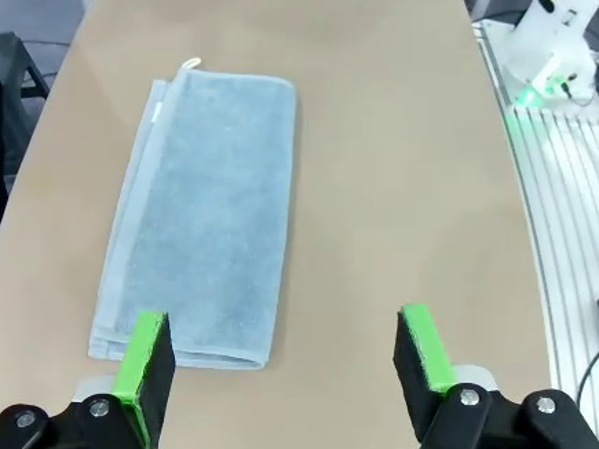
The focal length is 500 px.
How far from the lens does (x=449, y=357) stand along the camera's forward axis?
47.2 centimetres

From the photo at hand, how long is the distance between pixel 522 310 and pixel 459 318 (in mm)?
79

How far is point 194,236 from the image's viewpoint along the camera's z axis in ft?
1.636

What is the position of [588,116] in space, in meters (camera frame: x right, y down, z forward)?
(0.577, -0.206, 0.863)

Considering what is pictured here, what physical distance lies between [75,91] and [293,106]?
0.282 metres

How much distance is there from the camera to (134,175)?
526mm

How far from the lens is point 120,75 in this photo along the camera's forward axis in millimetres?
597

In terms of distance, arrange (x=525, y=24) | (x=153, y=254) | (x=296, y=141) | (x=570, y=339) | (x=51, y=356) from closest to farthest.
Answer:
(x=51, y=356) → (x=153, y=254) → (x=296, y=141) → (x=570, y=339) → (x=525, y=24)

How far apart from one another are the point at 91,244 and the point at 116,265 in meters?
0.038

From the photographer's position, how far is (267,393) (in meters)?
0.438

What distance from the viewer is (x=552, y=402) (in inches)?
3.90

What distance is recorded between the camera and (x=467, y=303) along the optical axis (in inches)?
19.70

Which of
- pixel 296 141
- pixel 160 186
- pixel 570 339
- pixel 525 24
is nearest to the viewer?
pixel 160 186

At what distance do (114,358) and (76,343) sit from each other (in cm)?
4.2

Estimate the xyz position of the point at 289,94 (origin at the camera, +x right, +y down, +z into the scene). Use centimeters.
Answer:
(-1.1, -16.0, 60.2)

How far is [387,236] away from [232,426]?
25.2 centimetres

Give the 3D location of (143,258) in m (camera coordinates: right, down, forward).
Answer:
(-0.155, 0.035, 0.482)

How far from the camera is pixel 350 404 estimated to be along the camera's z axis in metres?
0.441

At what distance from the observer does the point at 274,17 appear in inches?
26.72

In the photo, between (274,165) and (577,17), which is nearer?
(274,165)

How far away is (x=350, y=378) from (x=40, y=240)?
0.345 metres

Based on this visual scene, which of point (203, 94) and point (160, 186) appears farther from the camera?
point (203, 94)

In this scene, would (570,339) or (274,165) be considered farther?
(570,339)
